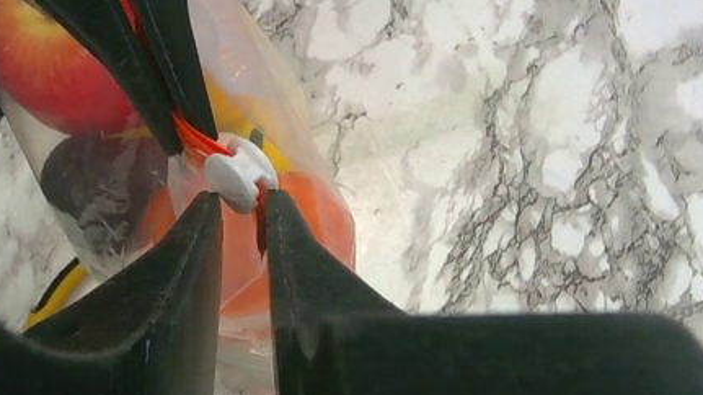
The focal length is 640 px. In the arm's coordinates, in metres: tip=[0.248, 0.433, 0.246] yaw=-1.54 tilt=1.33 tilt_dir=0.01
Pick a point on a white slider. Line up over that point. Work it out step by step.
White slider: at (234, 175)
Spot straight below the gripper: (242, 205)
Gap right in the image ~ -0.002 m
Gap up in the image ~ 0.005 m
Image right, in the arm's axes = (cos(yaw), sin(yaw)) = (cos(-1.54), sin(-1.54)) = (0.031, -1.000)
Image up, in the arm's axes = (-sin(yaw), cos(yaw)) = (1.000, 0.031)
Move = gap right * image right + gap up * image up = -0.002 * (0.031, -1.000) + 0.005 * (1.000, 0.031) = (0.005, 0.002) m
Goal = tip + move = (0.248, 0.433) + (0.005, 0.002) = (0.253, 0.435) m
Distance to move = sqrt(0.005**2 + 0.002**2) = 0.005 m
Lined up before moving (within 0.02 m)? 0.005 < 0.02, so yes
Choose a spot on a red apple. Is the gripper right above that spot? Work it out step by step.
Red apple: at (41, 64)
Spot straight below the gripper: (242, 205)
Gap right in the image ~ -0.069 m
Gap up in the image ~ 0.069 m
Image right, in the arm's axes = (cos(yaw), sin(yaw)) = (cos(-1.54), sin(-1.54)) = (0.031, -1.000)
Image up, in the arm's axes = (-sin(yaw), cos(yaw)) = (1.000, 0.031)
Move = gap right * image right + gap up * image up = -0.069 * (0.031, -1.000) + 0.069 * (1.000, 0.031) = (0.067, 0.071) m
Goal = tip + move = (0.248, 0.433) + (0.067, 0.071) = (0.315, 0.504) m
Distance to move = sqrt(0.067**2 + 0.071**2) = 0.098 m
Lined up (within 0.02 m)? 0.098 >= 0.02, so no
